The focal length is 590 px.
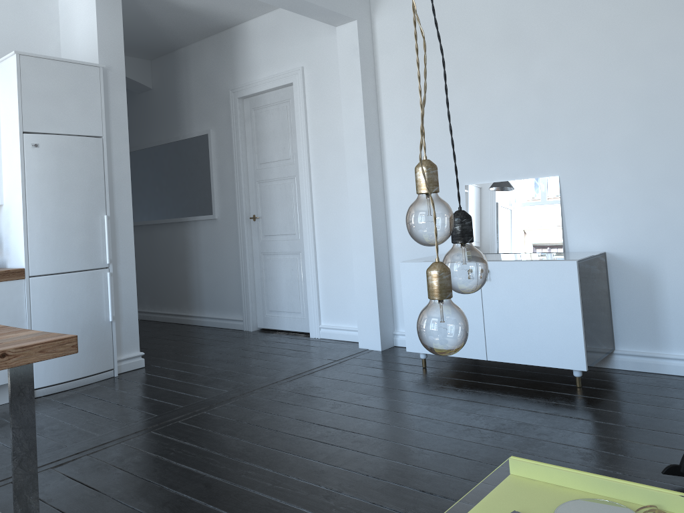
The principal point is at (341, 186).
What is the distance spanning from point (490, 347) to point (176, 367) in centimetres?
243

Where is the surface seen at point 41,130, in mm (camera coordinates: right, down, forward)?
(-2120, -393, 4145)

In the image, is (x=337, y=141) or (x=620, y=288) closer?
(x=620, y=288)

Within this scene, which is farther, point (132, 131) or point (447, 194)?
point (132, 131)

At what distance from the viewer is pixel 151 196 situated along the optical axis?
6.99 meters

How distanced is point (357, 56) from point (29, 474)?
3603 millimetres

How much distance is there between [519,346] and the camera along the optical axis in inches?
138

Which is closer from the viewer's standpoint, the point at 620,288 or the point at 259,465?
the point at 259,465

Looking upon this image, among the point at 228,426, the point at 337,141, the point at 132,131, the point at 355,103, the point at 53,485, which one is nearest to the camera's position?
the point at 53,485

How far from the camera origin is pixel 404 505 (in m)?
2.15

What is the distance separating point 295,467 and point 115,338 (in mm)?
2403

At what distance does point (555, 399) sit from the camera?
10.5 feet

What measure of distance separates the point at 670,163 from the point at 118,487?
3.37m

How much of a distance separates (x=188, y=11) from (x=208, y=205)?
1997mm

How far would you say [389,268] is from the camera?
480 cm

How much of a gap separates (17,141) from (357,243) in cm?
258

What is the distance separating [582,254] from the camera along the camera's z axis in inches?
215

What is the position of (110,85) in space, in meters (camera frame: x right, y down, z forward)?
(-1.83, -0.80, 4.66)

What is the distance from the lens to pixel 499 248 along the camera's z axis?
13.6ft

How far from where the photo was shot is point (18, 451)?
2043 mm

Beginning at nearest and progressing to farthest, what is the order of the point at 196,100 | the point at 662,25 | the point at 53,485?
the point at 53,485 → the point at 662,25 → the point at 196,100

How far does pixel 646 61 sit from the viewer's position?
3.57m

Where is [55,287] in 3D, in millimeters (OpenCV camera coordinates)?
(-2000, 707, 4110)
